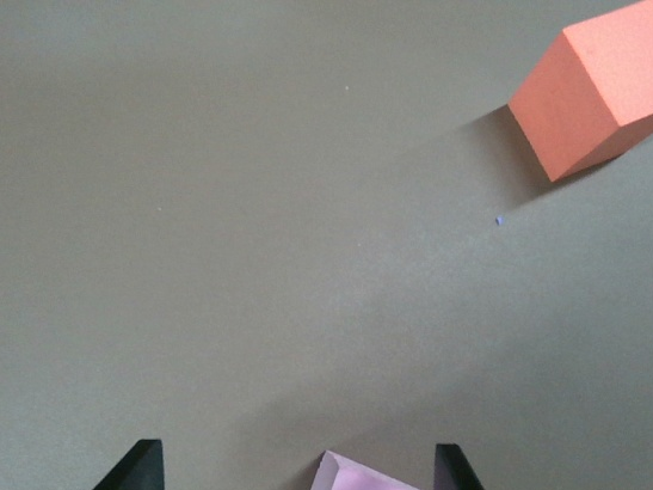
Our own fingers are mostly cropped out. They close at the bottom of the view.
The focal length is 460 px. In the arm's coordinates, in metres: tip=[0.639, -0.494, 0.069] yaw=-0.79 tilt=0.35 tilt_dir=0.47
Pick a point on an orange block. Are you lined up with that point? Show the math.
Orange block: pixel (605, 103)
Spot straight below the gripper: (293, 450)
Gap right in the image ≈ 0.156 m
Gap up in the image ≈ 0.165 m
Image right, in the arm's axes = (cos(yaw), sin(yaw)) = (cos(-0.79), sin(-0.79)) = (0.704, -0.710)
Image up, in the arm's axes = (-sin(yaw), cos(yaw)) = (0.710, 0.704)
Move = gap right · image right + gap up · image up = 0.156 · (0.704, -0.710) + 0.165 · (0.710, 0.704) = (0.227, 0.005) m
Goal = tip + move = (0.639, -0.494) + (0.227, 0.005) = (0.866, -0.489) m
Distance to move = √(0.227² + 0.005²) = 0.227 m
Lined up (within 0.02 m)? 0.227 ≥ 0.02, so no
